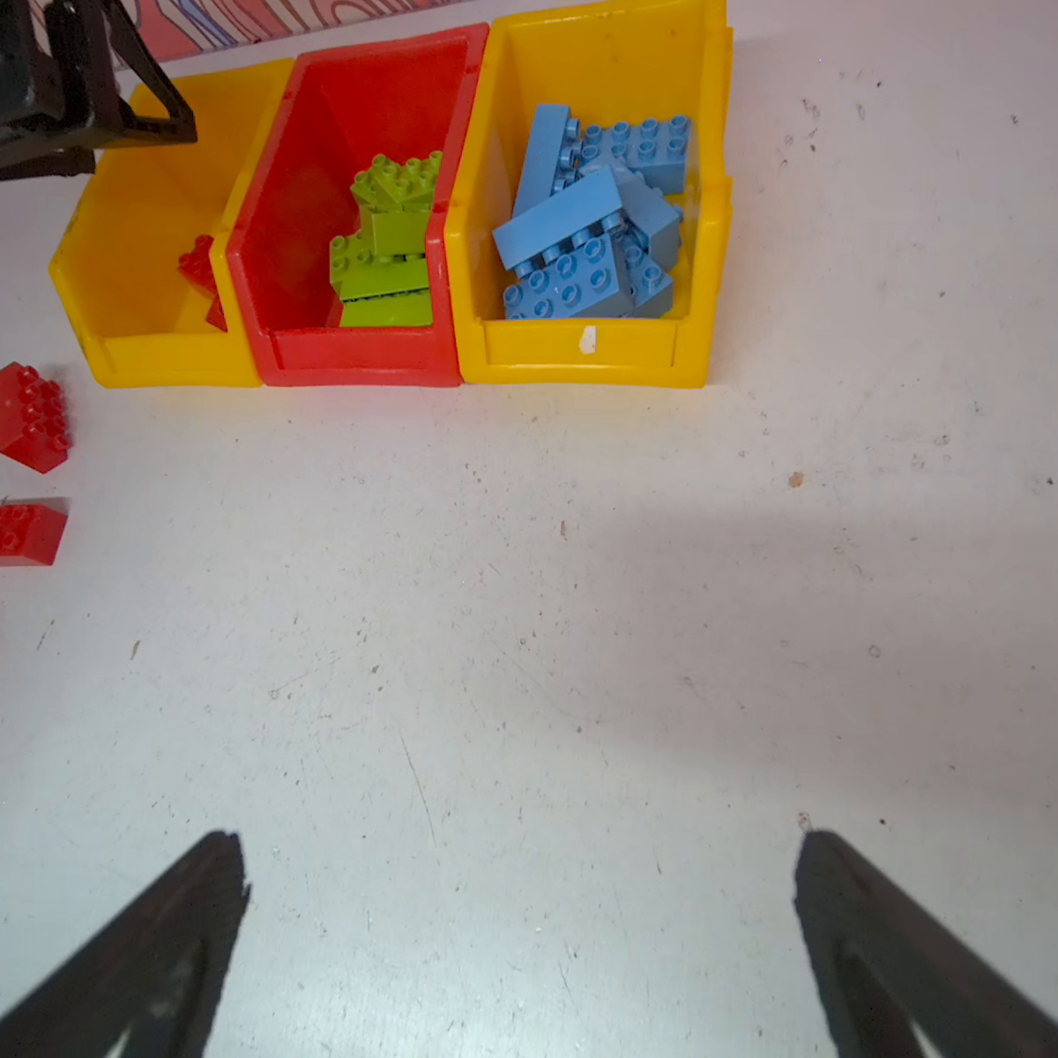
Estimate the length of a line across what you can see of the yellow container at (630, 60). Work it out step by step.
Physical span: about 12.2 cm
Edges: (452, 192), (729, 193)
Apparent span = sqrt((729 - 452)^2 + (193 - 192)^2) = 277 px
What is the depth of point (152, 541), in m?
0.354
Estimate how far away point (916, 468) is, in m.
0.264
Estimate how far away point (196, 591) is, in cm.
33.4
